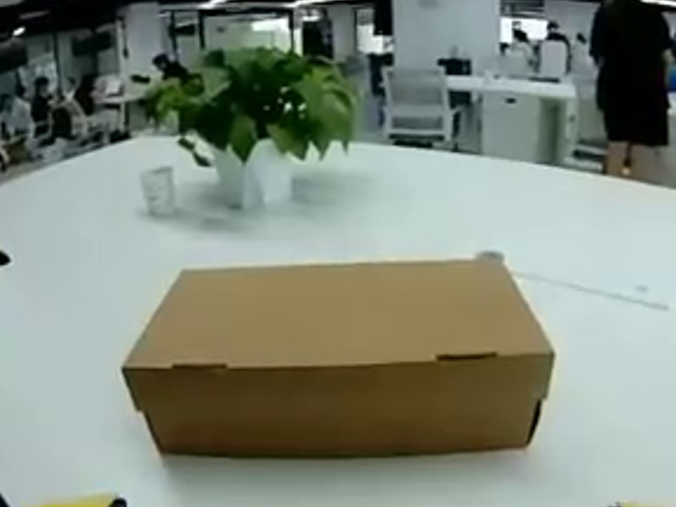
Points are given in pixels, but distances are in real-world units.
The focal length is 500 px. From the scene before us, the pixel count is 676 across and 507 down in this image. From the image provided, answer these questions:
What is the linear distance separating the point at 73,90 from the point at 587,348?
644.3 centimetres

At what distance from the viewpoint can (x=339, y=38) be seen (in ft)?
18.487

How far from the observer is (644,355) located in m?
0.425

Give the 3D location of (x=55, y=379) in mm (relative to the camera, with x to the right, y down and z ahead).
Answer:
(-299, 128, 450)

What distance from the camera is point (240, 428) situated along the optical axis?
0.338m

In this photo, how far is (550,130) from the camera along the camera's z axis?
3.125 metres

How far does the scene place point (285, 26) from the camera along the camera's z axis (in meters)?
5.670

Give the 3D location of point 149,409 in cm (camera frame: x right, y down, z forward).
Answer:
(-14.0, 11.3, 33.4)

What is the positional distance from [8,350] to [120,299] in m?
0.168

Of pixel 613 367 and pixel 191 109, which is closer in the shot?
pixel 613 367

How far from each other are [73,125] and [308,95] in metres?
5.411

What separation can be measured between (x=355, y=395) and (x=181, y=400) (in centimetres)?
12.3

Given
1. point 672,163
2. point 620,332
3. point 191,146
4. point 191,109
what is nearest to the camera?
point 620,332

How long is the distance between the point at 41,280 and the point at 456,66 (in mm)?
5350

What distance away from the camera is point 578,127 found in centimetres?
292.6

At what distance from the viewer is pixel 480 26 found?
526.5cm

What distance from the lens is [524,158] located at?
10.318 ft

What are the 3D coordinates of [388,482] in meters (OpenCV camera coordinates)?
(0.035, 0.161, 0.323)

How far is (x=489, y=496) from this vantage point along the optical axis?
301 mm

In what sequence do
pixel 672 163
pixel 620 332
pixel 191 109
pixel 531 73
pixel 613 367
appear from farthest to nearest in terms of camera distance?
pixel 531 73, pixel 672 163, pixel 191 109, pixel 620 332, pixel 613 367

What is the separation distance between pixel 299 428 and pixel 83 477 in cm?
18.4

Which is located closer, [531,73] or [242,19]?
[531,73]

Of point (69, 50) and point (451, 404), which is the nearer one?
point (451, 404)
